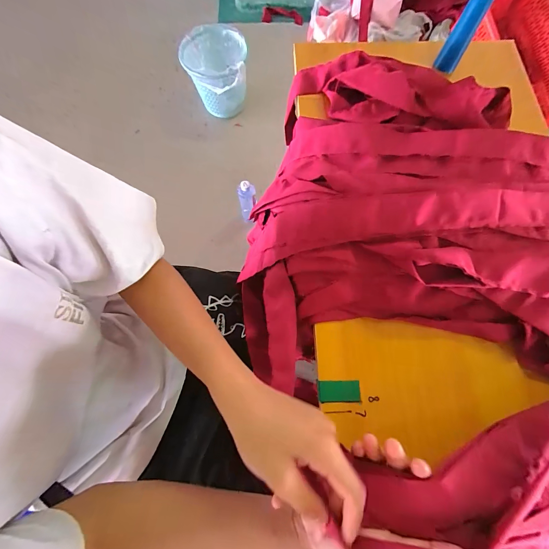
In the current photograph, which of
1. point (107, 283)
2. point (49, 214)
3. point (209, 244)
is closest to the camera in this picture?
point (49, 214)

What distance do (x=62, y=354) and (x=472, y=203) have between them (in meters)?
0.471

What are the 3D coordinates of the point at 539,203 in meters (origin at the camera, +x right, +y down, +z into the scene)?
(0.320, -0.086, 0.337)

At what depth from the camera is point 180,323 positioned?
305mm

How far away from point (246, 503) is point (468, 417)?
27.6 centimetres

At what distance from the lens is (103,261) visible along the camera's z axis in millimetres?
310

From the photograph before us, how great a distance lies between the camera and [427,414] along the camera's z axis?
0.350 metres

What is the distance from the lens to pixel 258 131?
50.58 inches

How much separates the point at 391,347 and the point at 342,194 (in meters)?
0.197

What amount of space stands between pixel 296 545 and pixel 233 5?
6.788ft

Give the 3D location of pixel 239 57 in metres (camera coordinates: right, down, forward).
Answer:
(-0.139, -0.873, 1.137)

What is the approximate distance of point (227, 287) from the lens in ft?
1.856

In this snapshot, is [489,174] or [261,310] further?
[261,310]

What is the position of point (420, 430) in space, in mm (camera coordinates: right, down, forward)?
(174, 184, 345)

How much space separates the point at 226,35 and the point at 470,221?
1275 millimetres

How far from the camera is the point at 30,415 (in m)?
0.278

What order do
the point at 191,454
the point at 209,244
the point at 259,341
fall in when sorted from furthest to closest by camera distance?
the point at 209,244 > the point at 259,341 > the point at 191,454

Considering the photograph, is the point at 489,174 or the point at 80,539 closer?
the point at 80,539

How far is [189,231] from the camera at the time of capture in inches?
46.47

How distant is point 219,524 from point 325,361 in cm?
19.4

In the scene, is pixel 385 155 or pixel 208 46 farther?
pixel 208 46

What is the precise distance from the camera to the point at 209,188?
1.274 metres

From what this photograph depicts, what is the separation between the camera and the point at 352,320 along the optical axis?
1.191 ft
